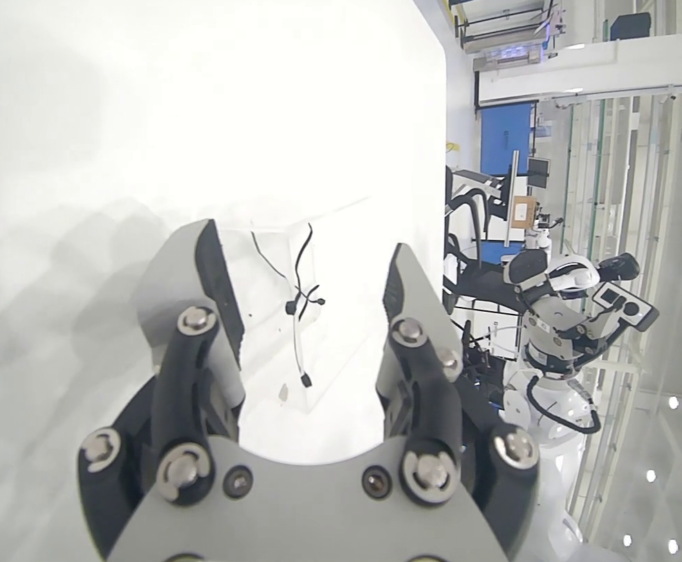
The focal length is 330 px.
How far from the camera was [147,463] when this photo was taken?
6.8cm

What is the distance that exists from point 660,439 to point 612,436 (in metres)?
0.58

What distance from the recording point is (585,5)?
12.550 feet

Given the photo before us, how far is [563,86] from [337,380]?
5563 millimetres

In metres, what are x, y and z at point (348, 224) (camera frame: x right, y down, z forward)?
(0.007, -0.049, 0.286)

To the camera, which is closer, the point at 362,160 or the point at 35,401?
the point at 35,401

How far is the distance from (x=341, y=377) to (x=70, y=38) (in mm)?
280

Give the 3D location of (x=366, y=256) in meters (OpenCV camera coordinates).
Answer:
(0.025, -0.025, 0.328)

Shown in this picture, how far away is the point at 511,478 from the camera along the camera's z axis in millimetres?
72

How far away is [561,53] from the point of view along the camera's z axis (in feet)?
13.61

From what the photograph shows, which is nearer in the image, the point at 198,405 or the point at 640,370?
the point at 198,405

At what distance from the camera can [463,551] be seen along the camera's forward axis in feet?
0.19

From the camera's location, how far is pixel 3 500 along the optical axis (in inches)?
3.38

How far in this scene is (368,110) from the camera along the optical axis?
29.9 centimetres

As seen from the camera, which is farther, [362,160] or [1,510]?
[362,160]

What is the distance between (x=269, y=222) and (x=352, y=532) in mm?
156

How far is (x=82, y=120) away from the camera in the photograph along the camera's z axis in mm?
92
